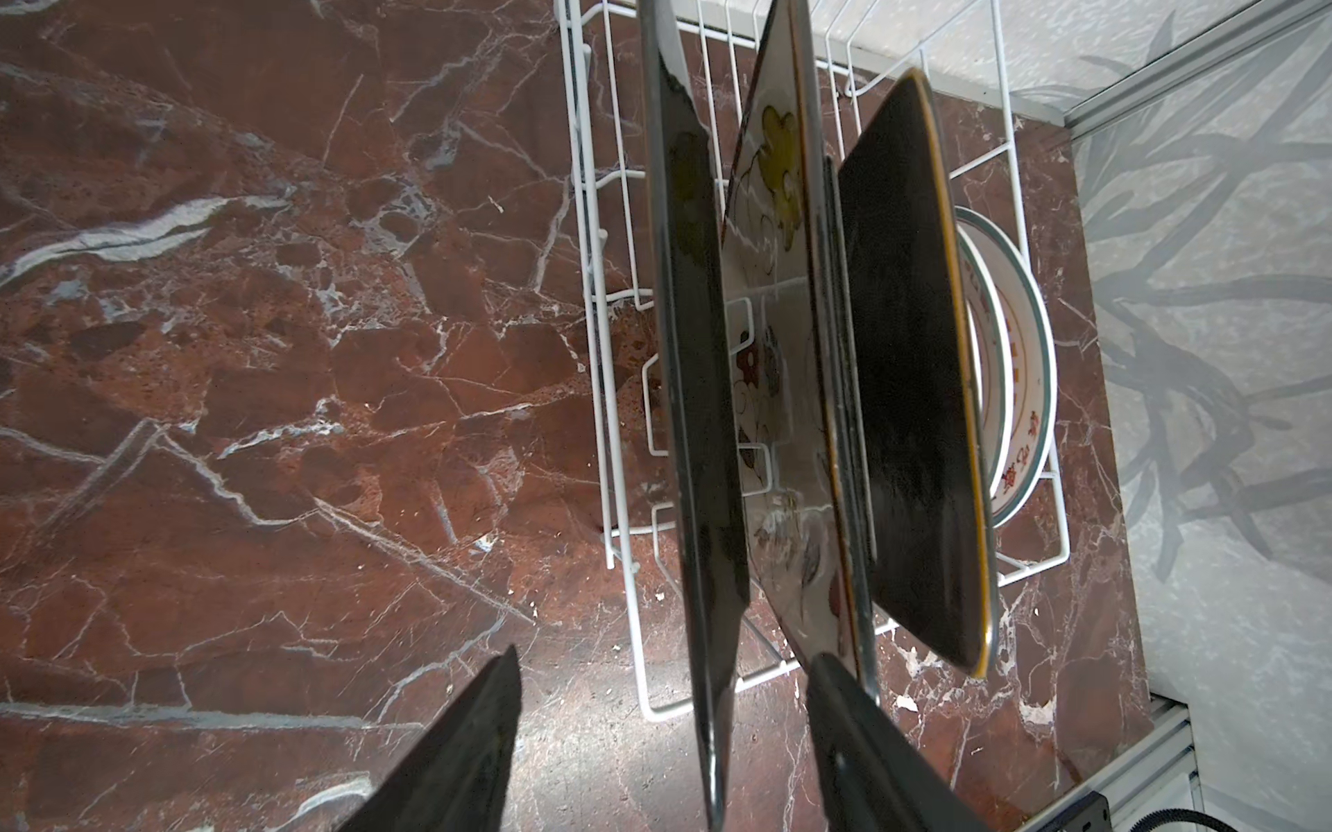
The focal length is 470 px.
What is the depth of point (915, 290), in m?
0.173
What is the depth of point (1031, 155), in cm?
56.1
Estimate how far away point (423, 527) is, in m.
0.274
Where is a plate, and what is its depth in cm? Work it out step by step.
Pixel: (1015, 284)
Edges: (999, 228), (1030, 494)
Size in the image = √((1030 − 999)² + (494 − 228)²) = 268 px
Real size ≈ 13.0 cm
Depth = focal length × real size / size in the image = 470 × 13.0 / 268 = 22.8 cm
